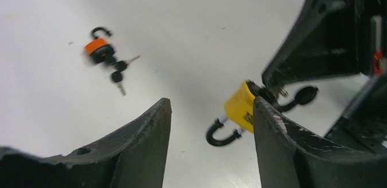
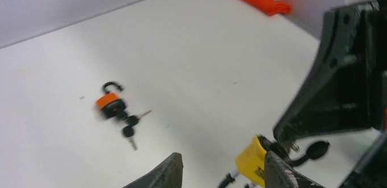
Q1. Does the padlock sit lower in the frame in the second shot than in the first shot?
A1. yes

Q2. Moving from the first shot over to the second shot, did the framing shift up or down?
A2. up

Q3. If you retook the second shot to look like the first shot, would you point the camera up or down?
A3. down

